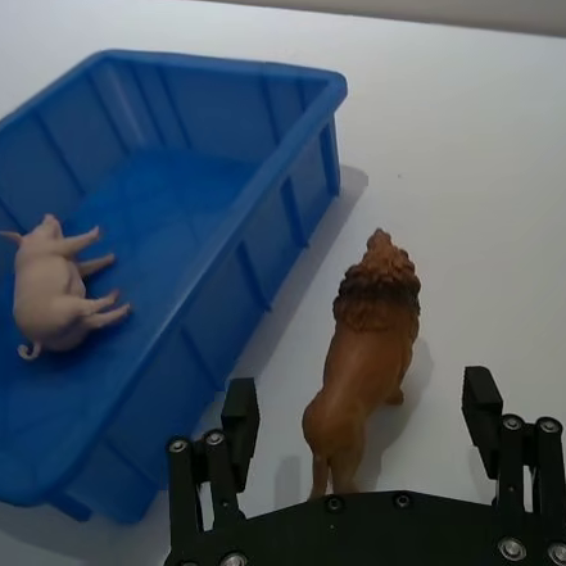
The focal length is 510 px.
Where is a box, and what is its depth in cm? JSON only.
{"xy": [225, 67], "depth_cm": 29.9}
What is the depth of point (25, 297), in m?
0.24
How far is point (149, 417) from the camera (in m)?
0.18
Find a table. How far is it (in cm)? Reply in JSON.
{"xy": [553, 181], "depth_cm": 31.3}
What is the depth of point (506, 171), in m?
0.32
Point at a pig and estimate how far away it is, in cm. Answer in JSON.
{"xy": [51, 290], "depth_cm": 24.2}
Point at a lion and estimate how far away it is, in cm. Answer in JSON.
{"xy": [366, 361], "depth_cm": 18.2}
